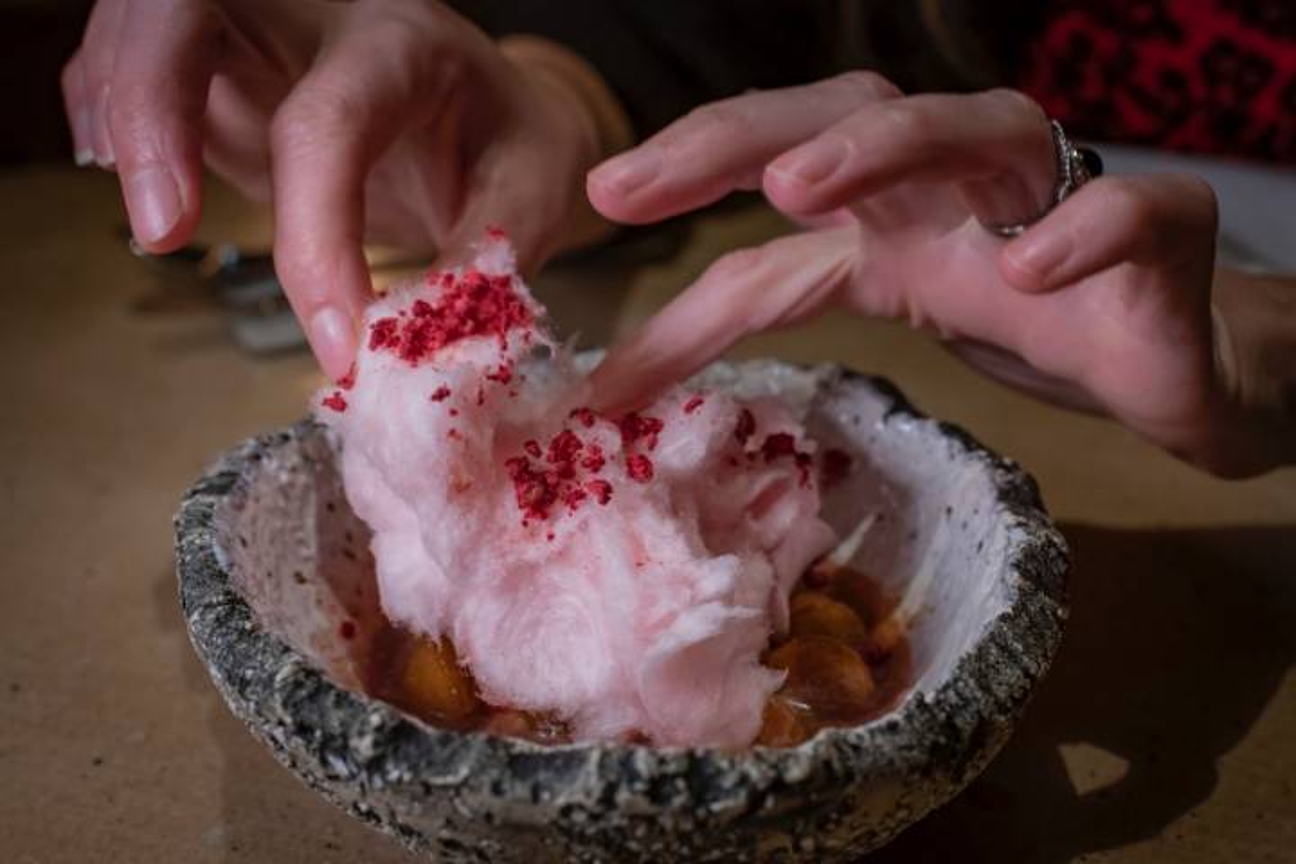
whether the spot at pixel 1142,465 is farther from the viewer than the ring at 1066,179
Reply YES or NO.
YES
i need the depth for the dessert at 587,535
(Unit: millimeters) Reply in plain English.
The distance from the camera to the dessert at 587,535 is 347 mm.
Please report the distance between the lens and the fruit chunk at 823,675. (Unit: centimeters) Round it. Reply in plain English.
In camera coordinates, the fruit chunk at 823,675 has a depth of 36 cm.
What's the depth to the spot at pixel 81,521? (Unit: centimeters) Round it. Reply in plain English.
The distance between the lens and the spot at pixel 81,521 is 49 cm.
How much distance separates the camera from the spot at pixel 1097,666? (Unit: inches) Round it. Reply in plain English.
The camera is separated from the spot at pixel 1097,666 by 17 in.
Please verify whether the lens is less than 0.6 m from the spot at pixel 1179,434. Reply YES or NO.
YES
